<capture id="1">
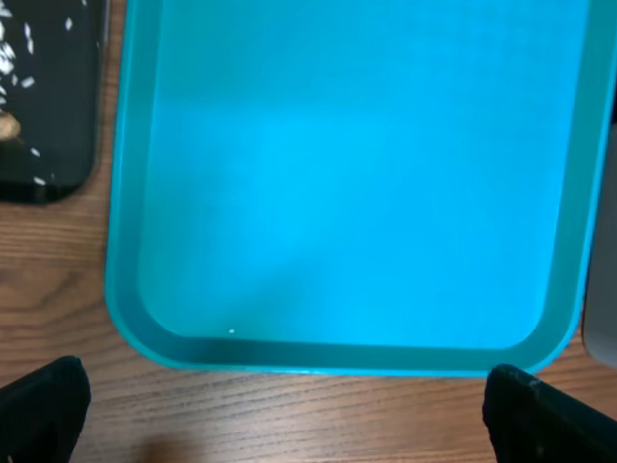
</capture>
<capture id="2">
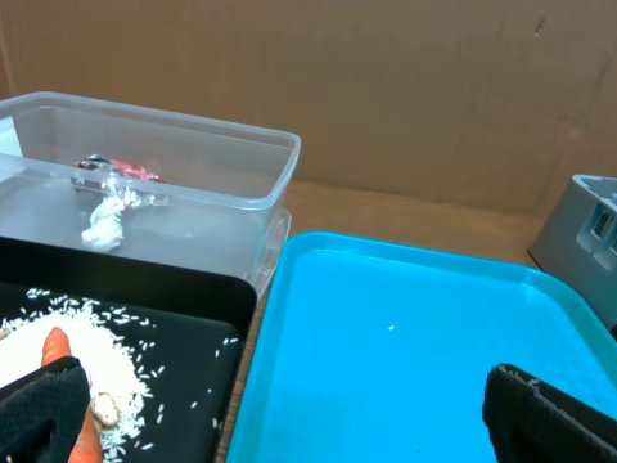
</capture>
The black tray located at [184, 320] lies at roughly 33.2 centimetres from the camera.
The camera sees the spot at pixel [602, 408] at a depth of 32.5 centimetres.
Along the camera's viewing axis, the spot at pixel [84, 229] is 35.3 centimetres out.
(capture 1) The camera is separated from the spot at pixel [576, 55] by 29.0 centimetres.
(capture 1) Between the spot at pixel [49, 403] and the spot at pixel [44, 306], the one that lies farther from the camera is the spot at pixel [44, 306].
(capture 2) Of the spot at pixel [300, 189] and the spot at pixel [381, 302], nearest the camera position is the spot at pixel [381, 302].
